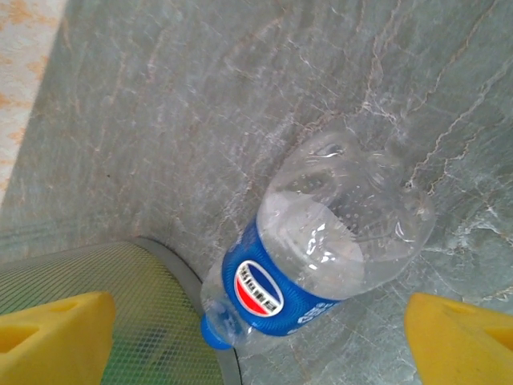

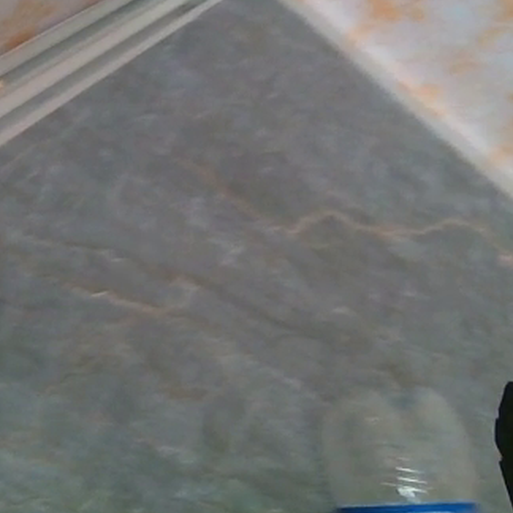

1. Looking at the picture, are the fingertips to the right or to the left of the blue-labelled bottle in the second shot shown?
Left
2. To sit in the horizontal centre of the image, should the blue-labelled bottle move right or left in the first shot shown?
Left
